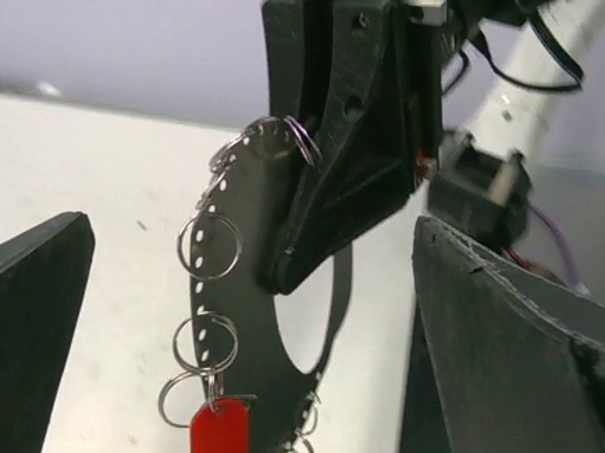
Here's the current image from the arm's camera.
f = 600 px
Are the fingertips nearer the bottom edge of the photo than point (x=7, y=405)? no
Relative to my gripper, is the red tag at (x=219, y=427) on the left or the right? left
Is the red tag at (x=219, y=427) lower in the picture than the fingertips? yes
